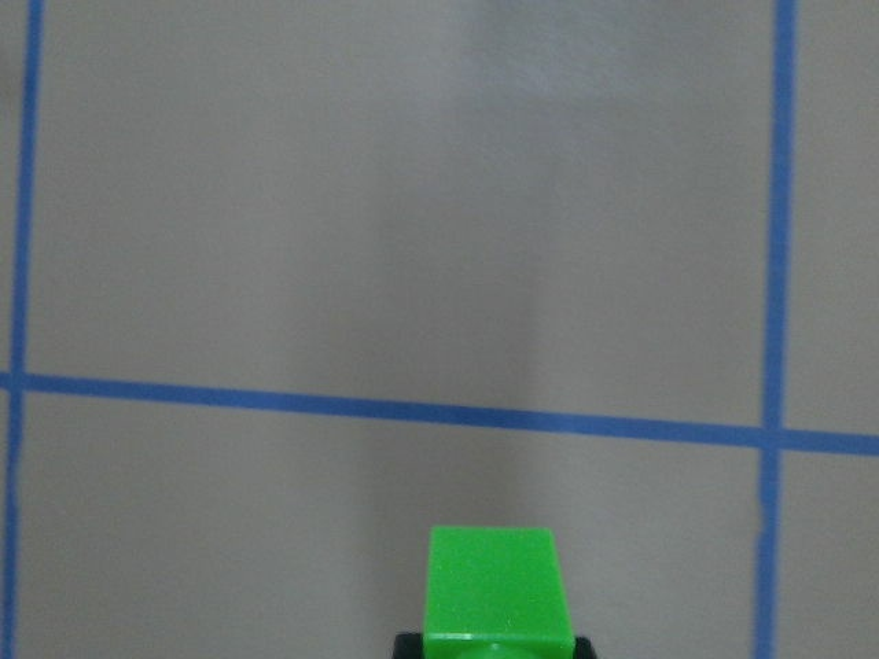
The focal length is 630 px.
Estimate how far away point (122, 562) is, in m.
0.348
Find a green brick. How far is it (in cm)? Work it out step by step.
Location: (496, 591)
Edge pixels: (427, 593), (563, 593)
Apparent span = 563 − 427 = 136 px
True span ≈ 3.0 cm
Depth = focal length × true span / apparent span = 630 × 3.0 / 136 = 13.9 cm
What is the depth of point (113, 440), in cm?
35.0
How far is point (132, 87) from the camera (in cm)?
35.0
